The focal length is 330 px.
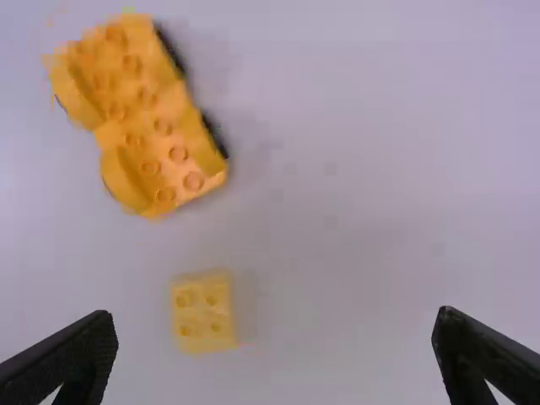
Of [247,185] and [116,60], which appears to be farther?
[247,185]

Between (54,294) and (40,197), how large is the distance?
0.188 ft

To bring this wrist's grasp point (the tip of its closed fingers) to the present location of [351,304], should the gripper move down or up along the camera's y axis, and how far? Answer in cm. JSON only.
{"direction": "down", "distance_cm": 2.2}

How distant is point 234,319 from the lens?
0.638 ft

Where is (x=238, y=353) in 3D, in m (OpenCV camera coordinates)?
(-0.020, 0.088, 0.198)

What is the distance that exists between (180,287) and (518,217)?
0.188 meters

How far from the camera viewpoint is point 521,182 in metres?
0.179

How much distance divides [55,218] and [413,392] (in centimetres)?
23.6

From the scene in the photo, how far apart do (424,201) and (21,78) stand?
22.5 cm

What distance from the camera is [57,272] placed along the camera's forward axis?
0.625ft

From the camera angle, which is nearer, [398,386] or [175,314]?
[175,314]

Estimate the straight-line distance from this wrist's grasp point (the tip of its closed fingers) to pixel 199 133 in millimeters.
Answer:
93

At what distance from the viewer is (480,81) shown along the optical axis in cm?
16.9

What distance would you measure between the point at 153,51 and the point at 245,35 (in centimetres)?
5.0

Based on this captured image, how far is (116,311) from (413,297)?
174 millimetres

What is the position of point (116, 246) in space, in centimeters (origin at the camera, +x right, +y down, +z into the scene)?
(-8.8, 2.3, 18.7)

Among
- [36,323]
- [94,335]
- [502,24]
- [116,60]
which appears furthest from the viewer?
[36,323]

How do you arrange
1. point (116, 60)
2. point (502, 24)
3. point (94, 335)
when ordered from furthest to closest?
1. point (502, 24)
2. point (116, 60)
3. point (94, 335)

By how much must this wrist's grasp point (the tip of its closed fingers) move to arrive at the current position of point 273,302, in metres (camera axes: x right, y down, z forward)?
(0.001, 0.021, 0.097)

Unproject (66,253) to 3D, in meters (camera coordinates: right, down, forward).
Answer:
(-0.118, 0.027, 0.189)

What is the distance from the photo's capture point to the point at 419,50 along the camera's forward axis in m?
0.167

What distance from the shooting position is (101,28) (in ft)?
0.458

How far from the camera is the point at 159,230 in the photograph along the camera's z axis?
0.185m

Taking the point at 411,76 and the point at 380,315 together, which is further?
the point at 380,315

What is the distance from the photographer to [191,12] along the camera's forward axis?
0.165 metres

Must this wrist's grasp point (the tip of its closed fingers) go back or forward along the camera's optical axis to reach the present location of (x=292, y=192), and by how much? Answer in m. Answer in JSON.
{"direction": "forward", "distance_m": 0.086}

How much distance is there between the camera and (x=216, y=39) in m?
0.167
